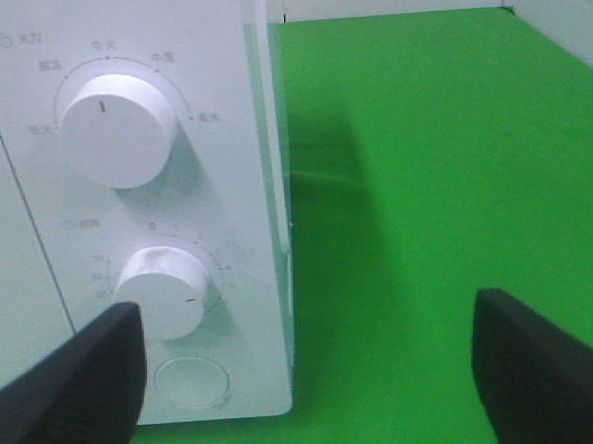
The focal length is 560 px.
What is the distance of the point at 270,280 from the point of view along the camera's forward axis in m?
0.24

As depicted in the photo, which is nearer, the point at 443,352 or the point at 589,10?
the point at 443,352

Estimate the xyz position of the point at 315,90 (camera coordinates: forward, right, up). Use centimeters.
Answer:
(67.5, 2.3, 16.1)

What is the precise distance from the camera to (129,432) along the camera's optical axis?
11.2 cm

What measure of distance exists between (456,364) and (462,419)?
0.119 feet

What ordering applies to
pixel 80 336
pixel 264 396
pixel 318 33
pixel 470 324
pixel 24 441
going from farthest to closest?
pixel 318 33, pixel 470 324, pixel 264 396, pixel 80 336, pixel 24 441

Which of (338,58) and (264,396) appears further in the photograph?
(338,58)

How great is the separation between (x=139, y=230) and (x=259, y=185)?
52 mm

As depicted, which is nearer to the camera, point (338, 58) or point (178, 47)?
point (178, 47)

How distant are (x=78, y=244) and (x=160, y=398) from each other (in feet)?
0.31

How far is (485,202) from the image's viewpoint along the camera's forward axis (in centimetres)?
46.6

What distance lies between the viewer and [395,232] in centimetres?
43.5

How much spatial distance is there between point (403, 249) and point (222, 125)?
246 mm

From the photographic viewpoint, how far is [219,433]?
30.0 centimetres

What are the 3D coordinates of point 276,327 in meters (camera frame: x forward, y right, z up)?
(0.259, -0.009, -0.048)

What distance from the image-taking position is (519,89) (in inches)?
25.52

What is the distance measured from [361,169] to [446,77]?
254 millimetres

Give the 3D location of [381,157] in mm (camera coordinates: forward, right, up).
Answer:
(531, 81, 62)

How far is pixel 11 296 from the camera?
0.24 meters

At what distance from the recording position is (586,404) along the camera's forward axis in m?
0.08

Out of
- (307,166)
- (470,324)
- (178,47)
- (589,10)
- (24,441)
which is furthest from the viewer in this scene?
(589,10)

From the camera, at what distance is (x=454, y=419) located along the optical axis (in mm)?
302

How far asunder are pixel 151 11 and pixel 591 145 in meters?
0.48
